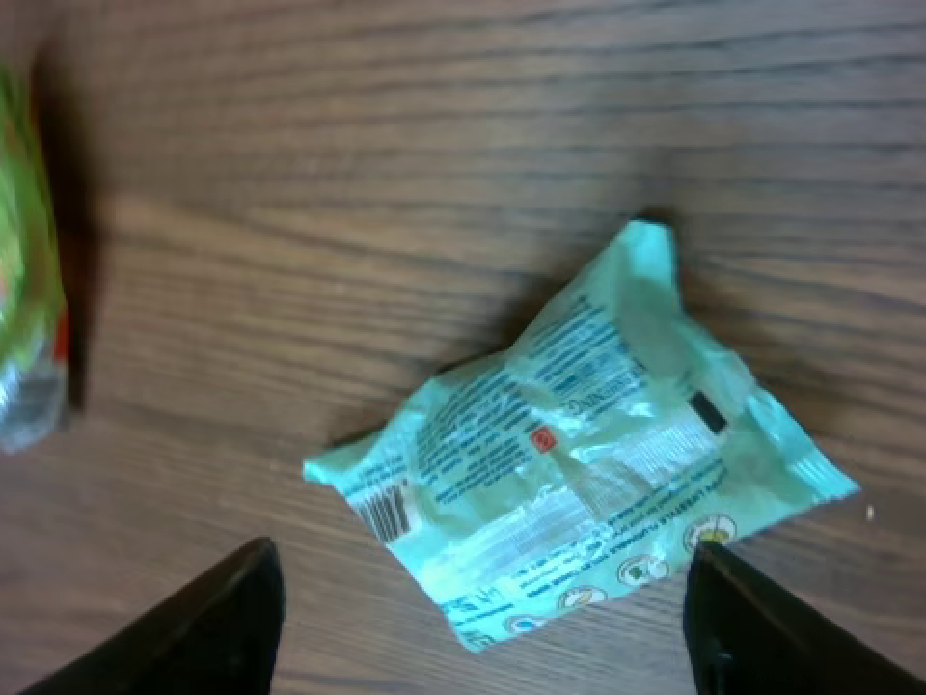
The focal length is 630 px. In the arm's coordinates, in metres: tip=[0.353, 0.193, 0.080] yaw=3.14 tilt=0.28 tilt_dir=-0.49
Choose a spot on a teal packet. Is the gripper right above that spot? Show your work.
Teal packet: at (599, 450)
Where the gripper would land: (539, 426)
Gap right in the image ~ 0.014 m
Gap up in the image ~ -0.005 m
Image right, in the arm's axes = (cos(yaw), sin(yaw)) = (cos(3.14), sin(3.14)) = (-1.000, 0.002)
Image up, in the arm's axes = (-sin(yaw), cos(yaw)) = (-0.002, -1.000)
Move = gap right * image right + gap up * image up = 0.014 * (-1.000, 0.002) + (-0.005) * (-0.002, -1.000) = (-0.014, 0.005) m
Target = tip + move = (0.353, 0.193) + (-0.014, 0.005) = (0.339, 0.198) m
Length of the move = sqrt((-0.014)**2 + 0.005**2) = 0.015 m
Lined up (within 0.02 m)? 0.015 < 0.02, so yes
